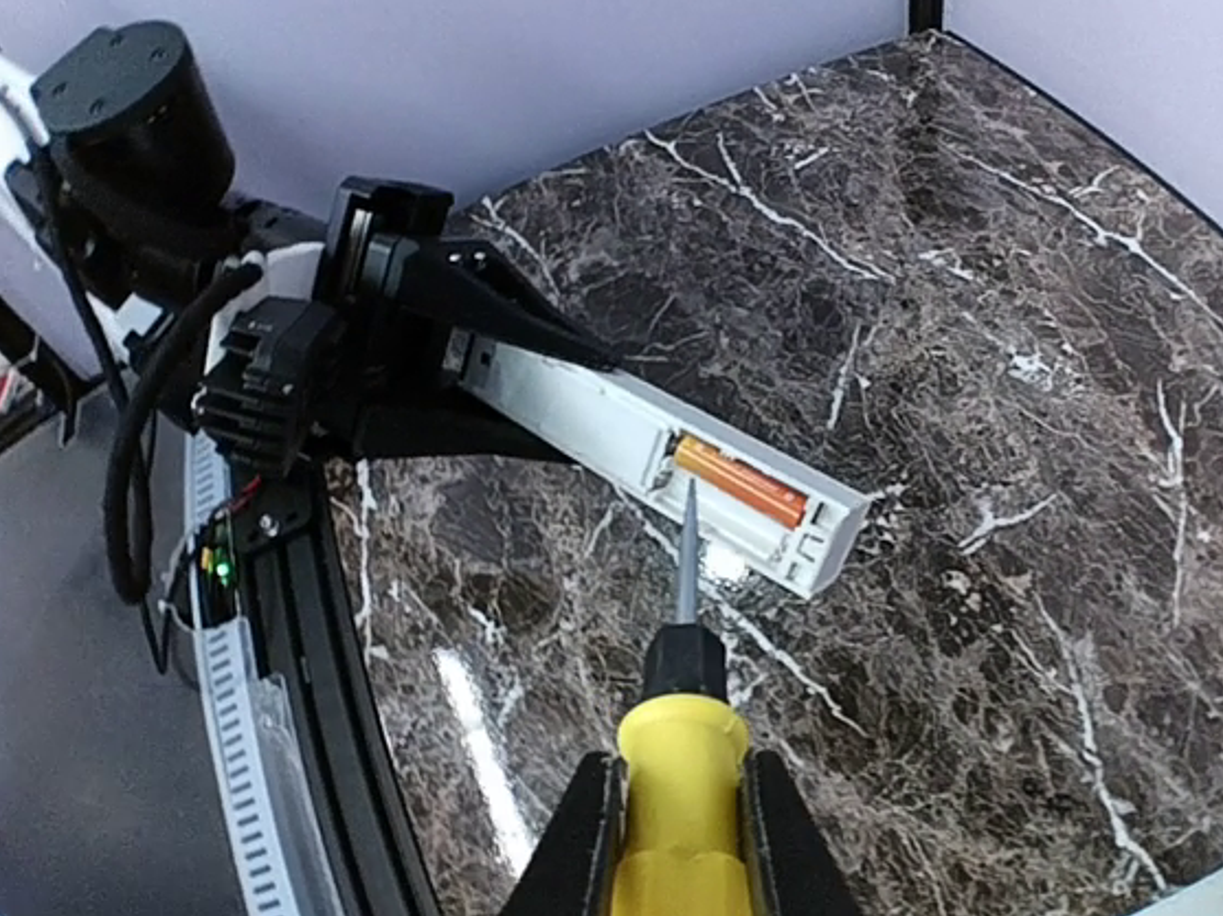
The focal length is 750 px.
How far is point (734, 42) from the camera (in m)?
0.700
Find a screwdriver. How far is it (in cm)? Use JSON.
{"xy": [683, 741], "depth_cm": 9.3}
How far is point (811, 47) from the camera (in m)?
0.742
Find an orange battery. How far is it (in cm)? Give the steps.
Position in the image: (741, 482)
Edges: (677, 446), (802, 514)
Apparent size = √((802 - 677)² + (514 - 446)²) = 142 px
Real size ≈ 4.2 cm
Depth = focal length · real size / apparent size = 750 · 4.2 / 142 = 22.2 cm
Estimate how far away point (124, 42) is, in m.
0.183
